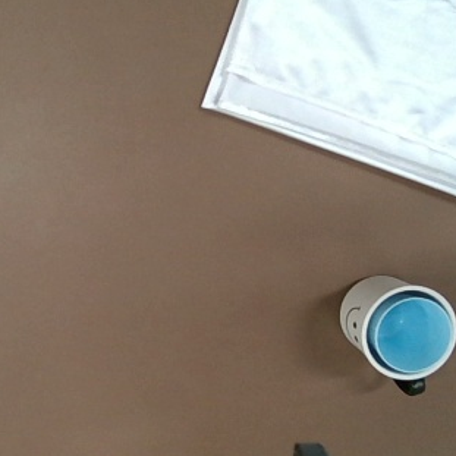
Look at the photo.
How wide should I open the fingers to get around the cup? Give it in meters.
0.12 metres
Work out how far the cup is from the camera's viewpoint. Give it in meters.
0.56 metres
